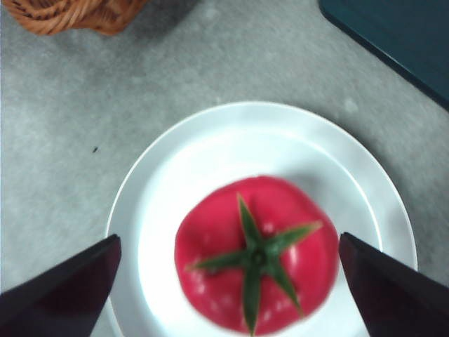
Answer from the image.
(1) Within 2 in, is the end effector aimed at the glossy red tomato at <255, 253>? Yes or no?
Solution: Yes.
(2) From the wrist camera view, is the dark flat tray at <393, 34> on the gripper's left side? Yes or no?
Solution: No.
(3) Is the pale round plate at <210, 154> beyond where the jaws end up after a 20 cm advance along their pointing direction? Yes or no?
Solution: No.
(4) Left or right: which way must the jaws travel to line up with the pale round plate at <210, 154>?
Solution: Left.
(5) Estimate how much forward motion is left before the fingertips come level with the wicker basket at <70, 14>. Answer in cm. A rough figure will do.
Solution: About 11 cm.
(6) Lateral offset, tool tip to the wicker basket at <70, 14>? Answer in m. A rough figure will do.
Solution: 0.10 m left.
